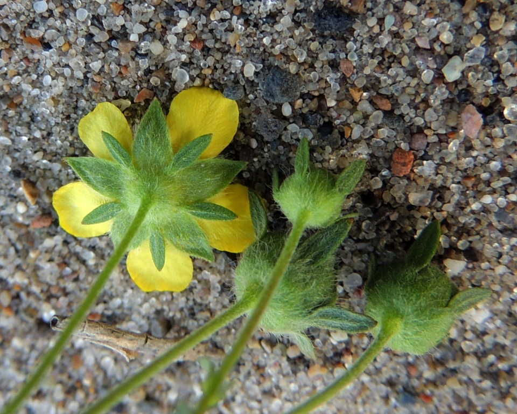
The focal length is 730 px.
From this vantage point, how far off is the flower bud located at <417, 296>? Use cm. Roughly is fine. I'd estimate 5 cm.
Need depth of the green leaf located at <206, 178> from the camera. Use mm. 52 mm from the camera.
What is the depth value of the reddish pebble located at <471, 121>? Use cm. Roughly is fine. Close to 5 cm.
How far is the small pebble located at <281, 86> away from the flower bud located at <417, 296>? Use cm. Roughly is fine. Around 2 cm, point to point.
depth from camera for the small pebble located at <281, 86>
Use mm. 53 mm from the camera.
